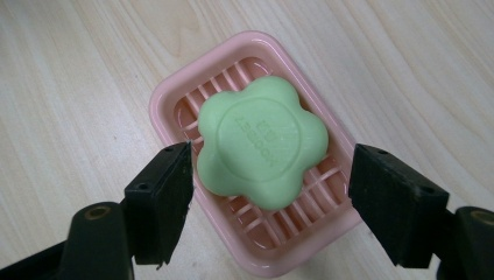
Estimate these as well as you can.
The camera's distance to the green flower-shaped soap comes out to 12 cm.
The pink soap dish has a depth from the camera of 14 cm.
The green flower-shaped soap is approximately 6 cm in width.
